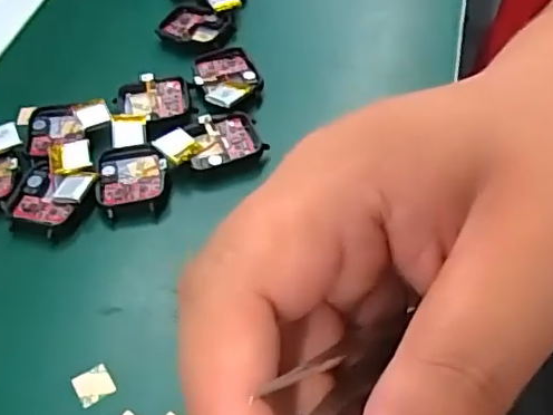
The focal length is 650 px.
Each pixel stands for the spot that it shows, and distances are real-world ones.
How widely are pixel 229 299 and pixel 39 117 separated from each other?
0.305 metres

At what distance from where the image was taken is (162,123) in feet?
1.234

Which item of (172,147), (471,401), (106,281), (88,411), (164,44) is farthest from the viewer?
(164,44)

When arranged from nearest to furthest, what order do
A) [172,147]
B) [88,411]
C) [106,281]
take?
1. [88,411]
2. [106,281]
3. [172,147]

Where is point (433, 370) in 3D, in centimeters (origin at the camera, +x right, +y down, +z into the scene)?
(3.0, 3.2, 12.9)

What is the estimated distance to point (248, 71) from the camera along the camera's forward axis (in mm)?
398

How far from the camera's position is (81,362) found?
29.0 centimetres

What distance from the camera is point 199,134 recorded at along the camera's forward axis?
0.372 m

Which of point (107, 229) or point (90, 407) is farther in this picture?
point (107, 229)

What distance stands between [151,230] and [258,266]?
22.4 centimetres

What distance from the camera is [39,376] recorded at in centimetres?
28.6

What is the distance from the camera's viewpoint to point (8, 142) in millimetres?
363

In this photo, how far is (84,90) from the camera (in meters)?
0.430

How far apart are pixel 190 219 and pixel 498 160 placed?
8.74 inches

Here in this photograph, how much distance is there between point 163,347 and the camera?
0.977 feet

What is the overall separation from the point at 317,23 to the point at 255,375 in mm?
358

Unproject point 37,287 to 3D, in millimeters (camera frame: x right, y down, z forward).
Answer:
(-117, 39, 316)

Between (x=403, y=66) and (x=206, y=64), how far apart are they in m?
0.132

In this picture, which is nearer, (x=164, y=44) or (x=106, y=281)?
(x=106, y=281)

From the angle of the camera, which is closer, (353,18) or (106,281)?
(106,281)

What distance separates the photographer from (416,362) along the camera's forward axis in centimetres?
13.1

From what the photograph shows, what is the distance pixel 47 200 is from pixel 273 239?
0.248 metres

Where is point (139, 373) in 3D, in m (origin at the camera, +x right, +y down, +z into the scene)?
(-0.061, 0.073, 0.288)
